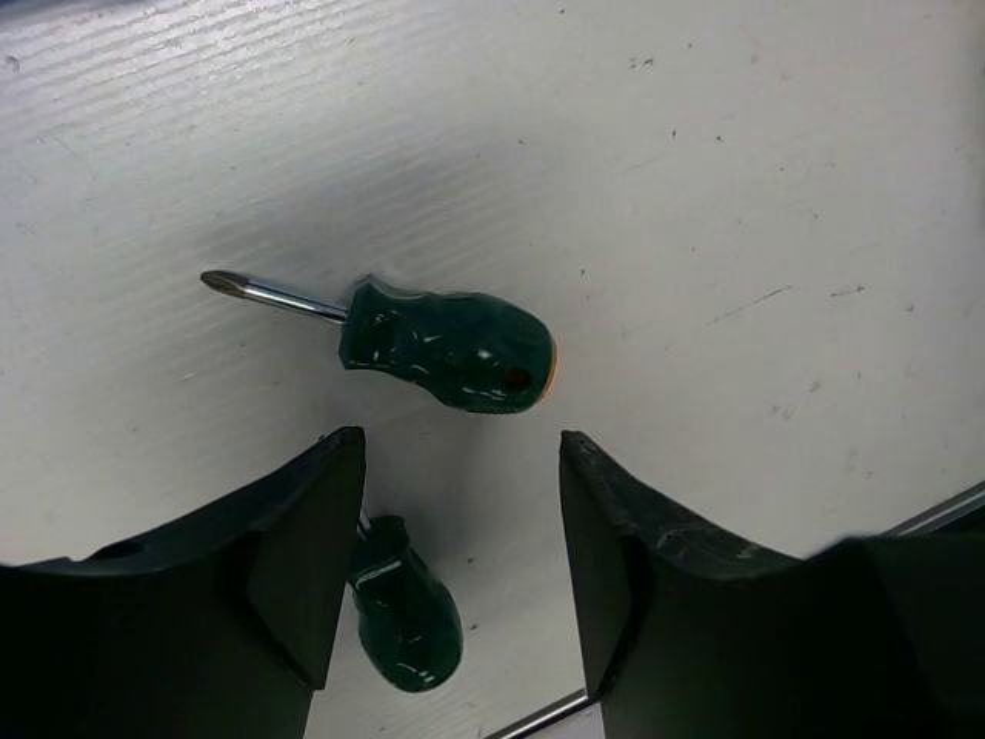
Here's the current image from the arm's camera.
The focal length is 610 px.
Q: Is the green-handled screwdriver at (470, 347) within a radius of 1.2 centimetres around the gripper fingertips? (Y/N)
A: N.
